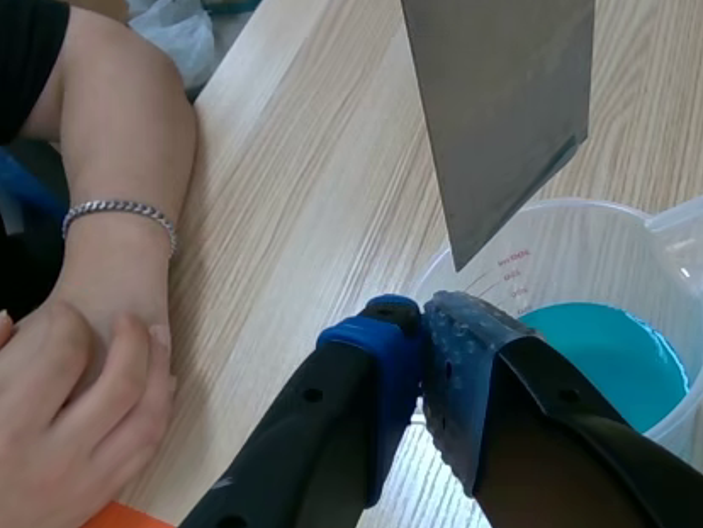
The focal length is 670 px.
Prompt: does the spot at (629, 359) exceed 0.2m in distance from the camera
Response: yes

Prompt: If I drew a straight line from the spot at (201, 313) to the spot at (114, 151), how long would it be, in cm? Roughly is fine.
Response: 12cm

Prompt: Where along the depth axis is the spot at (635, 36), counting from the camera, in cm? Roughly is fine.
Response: 38cm

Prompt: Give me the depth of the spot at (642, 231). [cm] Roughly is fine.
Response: 21cm

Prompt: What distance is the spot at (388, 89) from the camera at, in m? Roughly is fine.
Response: 0.44m

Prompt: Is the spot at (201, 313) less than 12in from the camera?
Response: no

